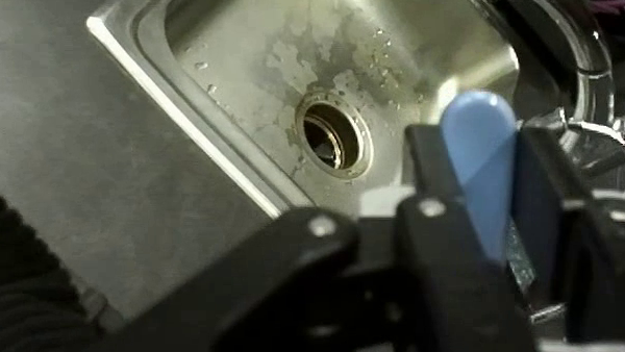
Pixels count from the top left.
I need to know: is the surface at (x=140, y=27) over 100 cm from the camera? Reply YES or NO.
NO
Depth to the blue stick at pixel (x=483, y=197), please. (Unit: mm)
In camera coordinates, the blue stick at pixel (x=483, y=197) has a depth of 167 mm.
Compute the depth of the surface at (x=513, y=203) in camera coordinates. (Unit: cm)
The camera is separated from the surface at (x=513, y=203) by 17.0 cm.
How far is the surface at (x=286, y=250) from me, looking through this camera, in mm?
In this image, the depth of the surface at (x=286, y=250) is roughly 114 mm.
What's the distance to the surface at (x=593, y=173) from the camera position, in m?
From where the picture was taken, the surface at (x=593, y=173) is about 0.779 m away.
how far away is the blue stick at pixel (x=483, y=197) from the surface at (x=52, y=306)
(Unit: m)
distance from the surface at (x=52, y=306) to the blue stick at pixel (x=483, y=197) is roughly 0.152 m
